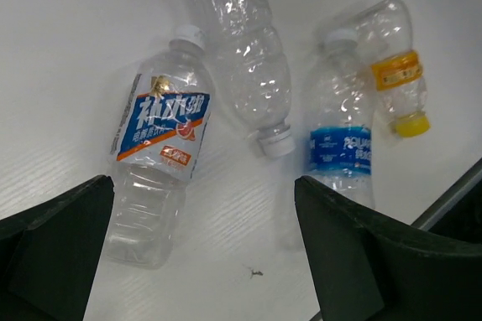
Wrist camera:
After turning this image a quarter turn clockwise, is the blue-banded bottle located at (340, 141) above or below the blue-and-orange label located at (159, 162)?
Answer: below
In the OpenGL convention, where the camera looks down the negative z axis, which object has a z value nearer to zero, the yellow cap located at (411, 125) or the blue-and-orange label located at (159, 162)?
Answer: the blue-and-orange label
If the yellow cap located at (411, 125) slid steadily leftward across the picture while the blue-and-orange label located at (159, 162) stayed put, would their side-to-side gap shrink at first?
Answer: yes
If they were matching objects, which would take up fewer pixels in this wrist-camera shot, the yellow cap located at (411, 125) or the blue-and-orange label located at (159, 162)?
Answer: the yellow cap
